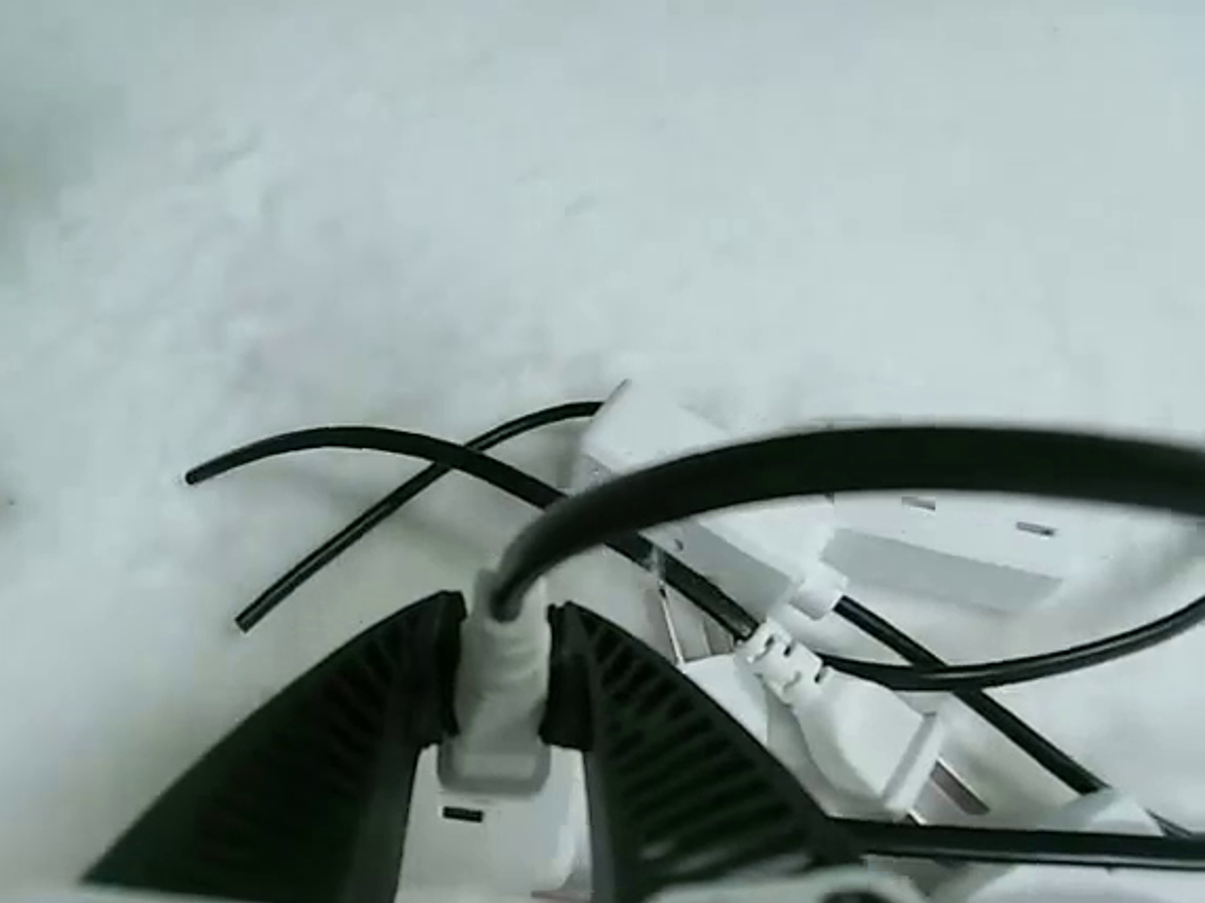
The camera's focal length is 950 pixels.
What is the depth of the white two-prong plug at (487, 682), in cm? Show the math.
True span ≈ 1.2 cm
Edges: (456, 677), (545, 694)
Apparent span = √((545 - 456)² + (694 - 677)²) = 91 px
Distance from the camera = focal length · true span / apparent span = 950 · 1.2 / 91 = 12.5 cm
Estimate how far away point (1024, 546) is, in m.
0.190
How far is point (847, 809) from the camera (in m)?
0.179
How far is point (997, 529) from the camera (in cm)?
19.1
